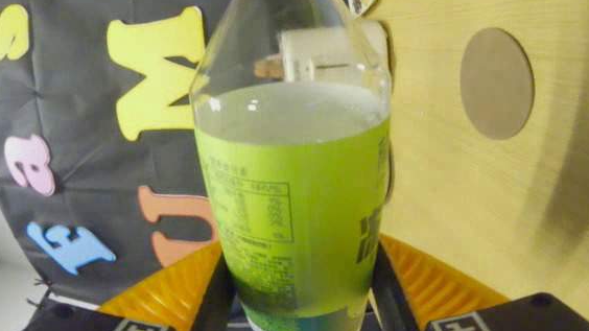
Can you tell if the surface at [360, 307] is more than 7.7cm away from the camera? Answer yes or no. yes
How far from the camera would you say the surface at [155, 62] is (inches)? That's 28.7in.
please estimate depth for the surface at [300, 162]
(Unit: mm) I'd say 89mm.
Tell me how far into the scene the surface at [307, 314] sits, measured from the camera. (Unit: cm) It's roughly 12.0cm from the lens.
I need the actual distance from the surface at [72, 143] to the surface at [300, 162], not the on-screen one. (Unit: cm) Around 97.7cm.
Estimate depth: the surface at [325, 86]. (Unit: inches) About 3.4in.
